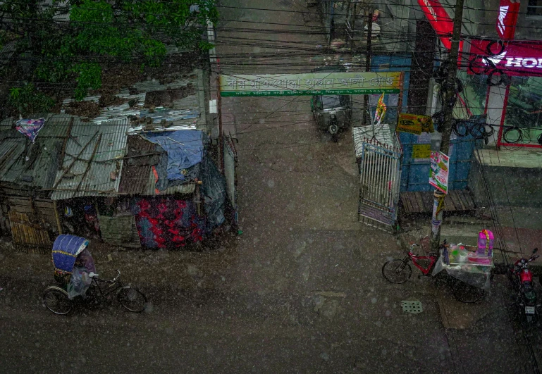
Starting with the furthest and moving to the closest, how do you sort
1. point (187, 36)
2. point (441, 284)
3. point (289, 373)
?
point (187, 36) > point (441, 284) > point (289, 373)

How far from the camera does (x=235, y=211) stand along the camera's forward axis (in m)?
14.8

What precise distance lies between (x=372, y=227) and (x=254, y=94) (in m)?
4.93

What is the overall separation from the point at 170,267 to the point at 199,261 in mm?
752

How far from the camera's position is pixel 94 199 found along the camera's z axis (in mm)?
13805

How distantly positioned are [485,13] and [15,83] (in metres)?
13.2

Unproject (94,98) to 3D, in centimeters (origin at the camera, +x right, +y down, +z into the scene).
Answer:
(-512, -255, 1555)

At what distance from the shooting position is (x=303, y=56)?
22.7 meters

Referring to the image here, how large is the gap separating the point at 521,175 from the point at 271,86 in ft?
23.8

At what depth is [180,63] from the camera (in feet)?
54.5

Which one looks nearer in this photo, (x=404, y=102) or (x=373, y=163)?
(x=373, y=163)

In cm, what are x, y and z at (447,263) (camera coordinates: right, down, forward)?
(397, 172, 1205)

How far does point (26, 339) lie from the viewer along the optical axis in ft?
38.6

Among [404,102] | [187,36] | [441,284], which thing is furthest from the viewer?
[404,102]

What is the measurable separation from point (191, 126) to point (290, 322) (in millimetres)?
5998

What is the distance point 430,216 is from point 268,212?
4638 mm

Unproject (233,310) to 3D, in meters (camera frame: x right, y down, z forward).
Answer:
(-0.87, 2.86, 12.45)

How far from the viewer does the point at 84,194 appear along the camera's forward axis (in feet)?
44.1

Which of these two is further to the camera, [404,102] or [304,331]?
[404,102]

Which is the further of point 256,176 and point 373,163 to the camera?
point 256,176

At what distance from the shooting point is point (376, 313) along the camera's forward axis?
12.2 meters

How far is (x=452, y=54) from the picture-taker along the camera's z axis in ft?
36.5

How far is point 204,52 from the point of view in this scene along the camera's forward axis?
16656 millimetres
